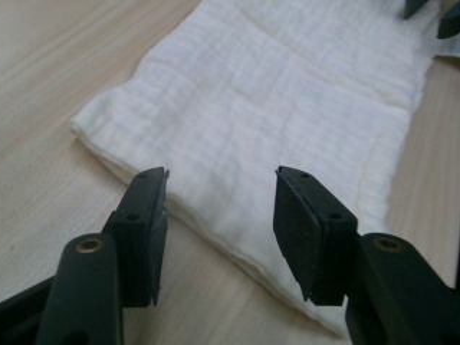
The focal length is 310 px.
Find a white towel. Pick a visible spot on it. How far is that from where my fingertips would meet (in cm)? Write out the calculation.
Where the fingertips would meet: at (217, 193), depth ≈ 11.4 cm
White towel: at (279, 82), depth ≈ 18.7 cm
Forward = object depth - fingertip depth = 18.7 - 11.4 = 7.3 cm
Right of the fingertips ≈ 4.3 cm
Down from the fingertips ≈ -6.2 cm
Total distance = sqrt(forward^2 + right^2 + down^2) = sqrt(7.3^2 + 4.3^2 + (-6.2)^2) = 10.5 cm
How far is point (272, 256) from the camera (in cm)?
13.2
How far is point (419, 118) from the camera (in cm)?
20.6
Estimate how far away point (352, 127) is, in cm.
18.4
